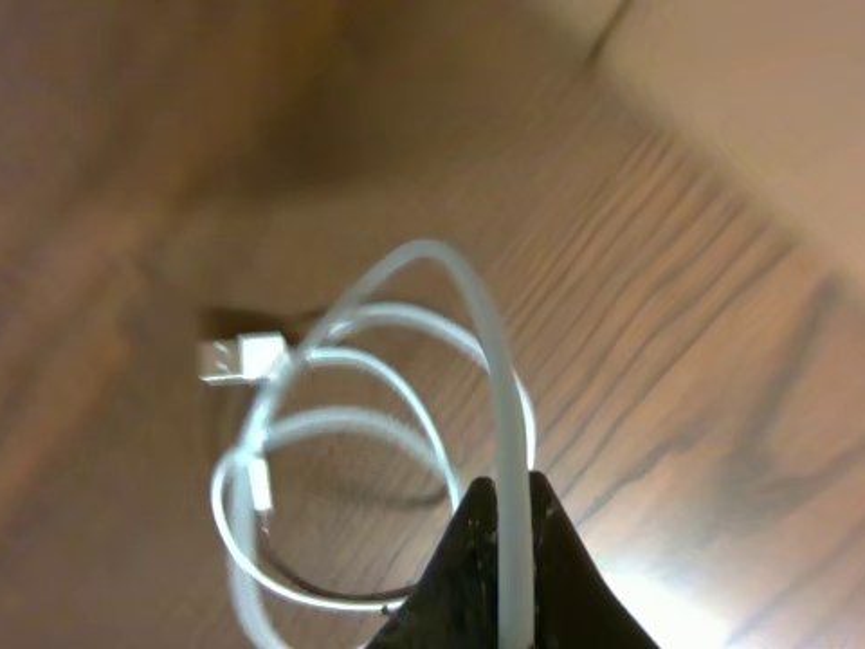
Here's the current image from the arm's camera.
The real-world width of the small connector seen at [238, 359] is close to 1.6 centimeters.
The maximum extent of the small connector seen at [238, 359] is roughly 3.0 centimeters.
Relative to the camera, the small connector seen at [238, 359] sits at a depth of 20.4 centimeters.
The wooden side board seen at [815, 505] has a depth from the camera of 22.8 centimeters.
